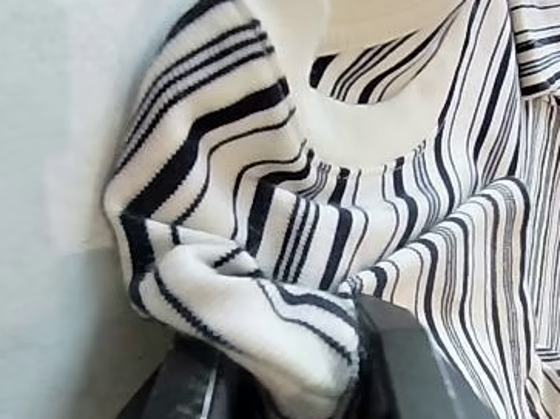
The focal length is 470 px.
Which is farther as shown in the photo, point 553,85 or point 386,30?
point 553,85

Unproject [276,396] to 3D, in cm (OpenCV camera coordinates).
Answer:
(-0.1, 2.7, 6.5)

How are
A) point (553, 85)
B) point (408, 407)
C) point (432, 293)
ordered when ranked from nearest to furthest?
1. point (408, 407)
2. point (432, 293)
3. point (553, 85)

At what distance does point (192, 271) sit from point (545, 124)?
21.8 centimetres

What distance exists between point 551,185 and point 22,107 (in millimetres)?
235

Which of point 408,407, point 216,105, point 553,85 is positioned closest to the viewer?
point 408,407

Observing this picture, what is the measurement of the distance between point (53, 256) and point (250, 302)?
3.0 cm

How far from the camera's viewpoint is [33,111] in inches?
2.86

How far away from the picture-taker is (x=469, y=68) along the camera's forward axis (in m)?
0.166

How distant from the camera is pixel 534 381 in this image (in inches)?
6.79

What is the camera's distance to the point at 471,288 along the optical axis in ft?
0.447

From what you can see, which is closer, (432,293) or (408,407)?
(408,407)

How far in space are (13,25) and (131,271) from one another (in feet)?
0.124

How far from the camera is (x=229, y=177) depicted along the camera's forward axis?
84 mm

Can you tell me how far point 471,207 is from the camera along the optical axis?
14.7 cm

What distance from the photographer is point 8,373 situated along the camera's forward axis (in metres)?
0.068

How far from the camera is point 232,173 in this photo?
85mm

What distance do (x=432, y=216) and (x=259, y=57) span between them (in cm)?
7.5

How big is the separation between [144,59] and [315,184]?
4.0 centimetres

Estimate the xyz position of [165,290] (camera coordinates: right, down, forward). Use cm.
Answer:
(-1.7, 1.2, 6.8)

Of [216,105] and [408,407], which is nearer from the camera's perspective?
[408,407]

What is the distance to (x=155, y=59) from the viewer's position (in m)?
0.084

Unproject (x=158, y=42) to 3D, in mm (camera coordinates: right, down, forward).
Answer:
(-20, -27, 85)
